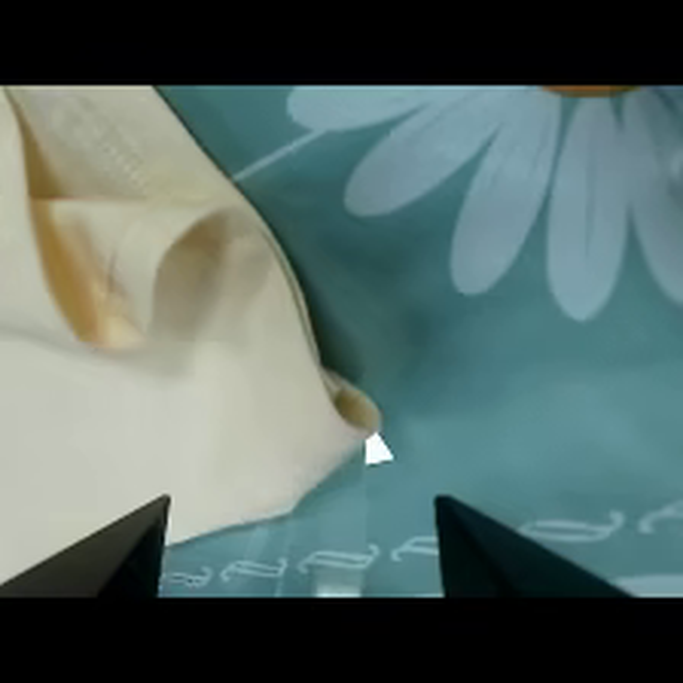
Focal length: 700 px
depth to the surface at (28,172) - 7.3 inches
farther item, the surface at (504,245) vs the surface at (248,321) - The surface at (248,321)
depth of the surface at (654,297) - 6.0 inches
the surface at (309,160) distance from viewpoint - 6.3 inches
distance from the surface at (248,321) to the surface at (77,141) - 2.5 inches
depth at the surface at (77,141) - 7.0 inches
lens-to-surface at (343,282) distance - 6.9 inches
